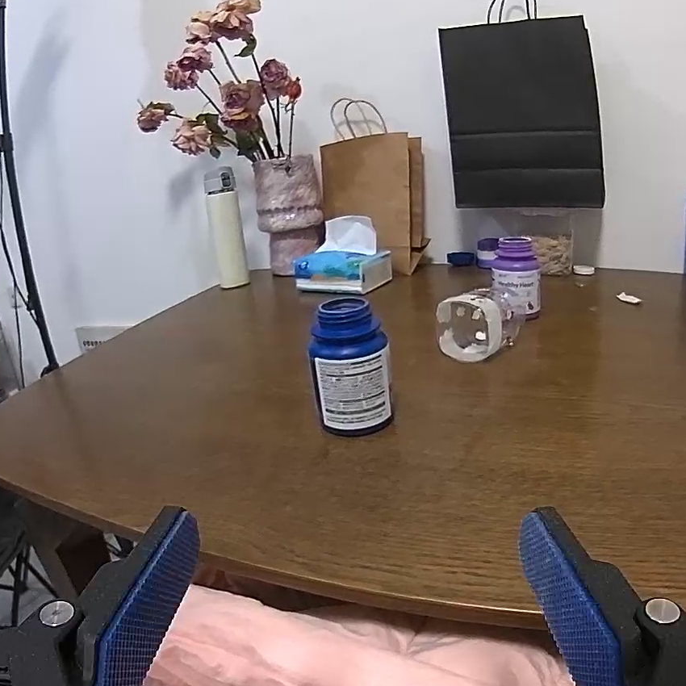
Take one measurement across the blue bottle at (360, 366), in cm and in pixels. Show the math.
Real size ≈ 6.0 cm
Endpoints: (311, 371), (390, 363)
Size in the image = √((390 - 311)² + (371 - 363)²) = 79 px
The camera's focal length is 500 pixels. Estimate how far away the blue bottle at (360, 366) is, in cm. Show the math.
Depth = focal length × real size / size in the image = 500 × 6.0 / 79 = 38.0 cm
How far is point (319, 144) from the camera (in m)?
0.921
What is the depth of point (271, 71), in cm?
71.7
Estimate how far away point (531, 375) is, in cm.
44.8
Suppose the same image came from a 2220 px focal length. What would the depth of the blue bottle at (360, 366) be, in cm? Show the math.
Depth = focal length × real size / size in the image = 2220 × 6.0 / 79 = 168.6 cm
